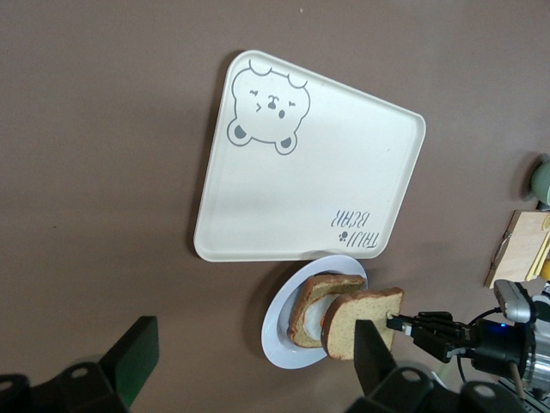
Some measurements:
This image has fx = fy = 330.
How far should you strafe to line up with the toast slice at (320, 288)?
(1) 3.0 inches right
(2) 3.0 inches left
(1)

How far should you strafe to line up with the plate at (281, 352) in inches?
0.6 inches right.

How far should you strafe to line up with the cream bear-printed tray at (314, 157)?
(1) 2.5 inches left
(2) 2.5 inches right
(2)

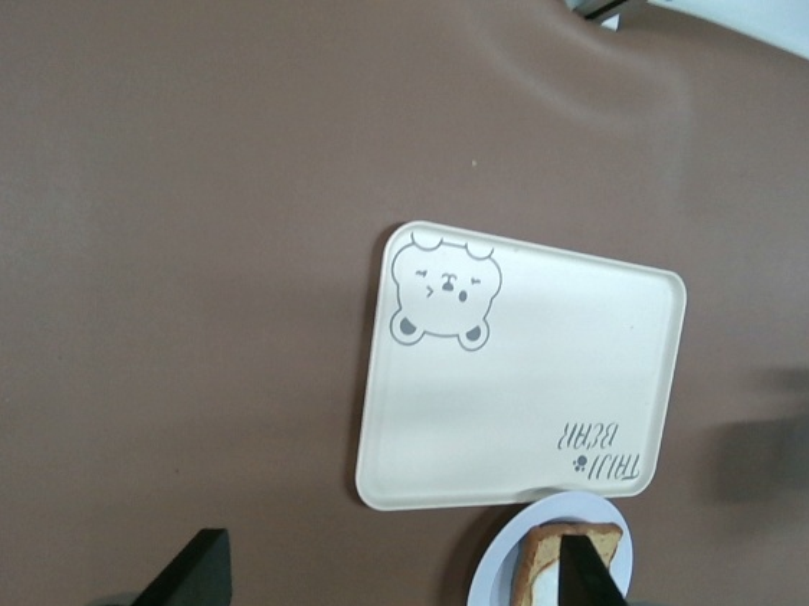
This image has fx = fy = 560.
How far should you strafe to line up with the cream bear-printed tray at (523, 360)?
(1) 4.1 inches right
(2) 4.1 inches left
(1)

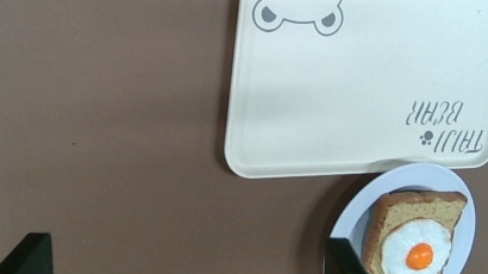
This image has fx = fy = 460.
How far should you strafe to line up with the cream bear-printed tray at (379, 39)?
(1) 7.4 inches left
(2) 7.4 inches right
(2)

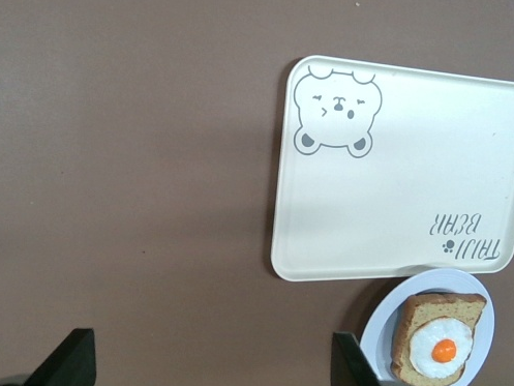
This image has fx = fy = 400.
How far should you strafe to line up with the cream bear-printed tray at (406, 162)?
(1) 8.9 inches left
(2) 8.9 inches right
(2)

